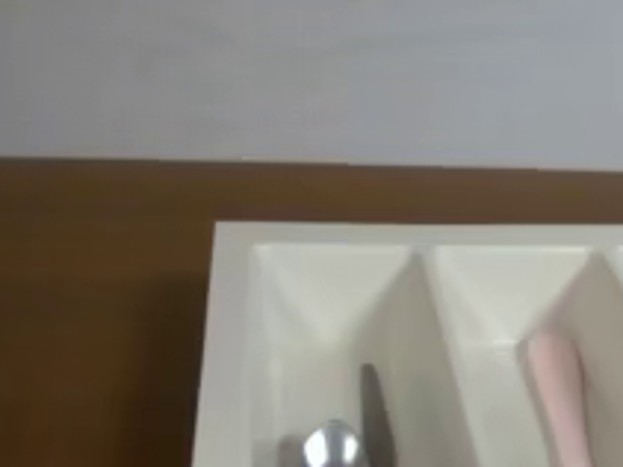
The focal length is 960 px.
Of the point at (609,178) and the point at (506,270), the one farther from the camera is the point at (609,178).
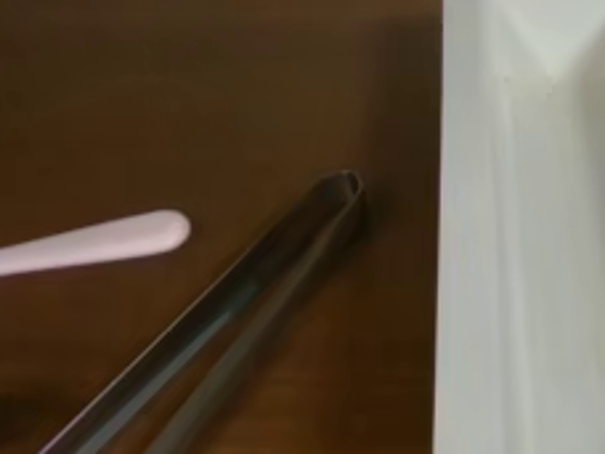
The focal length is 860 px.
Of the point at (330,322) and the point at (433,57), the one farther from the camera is the point at (433,57).
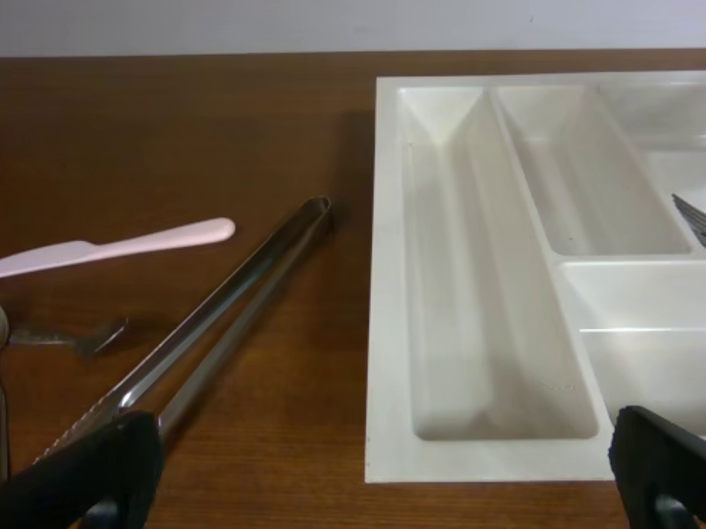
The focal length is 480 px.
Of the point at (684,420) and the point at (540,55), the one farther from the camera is the point at (540,55).
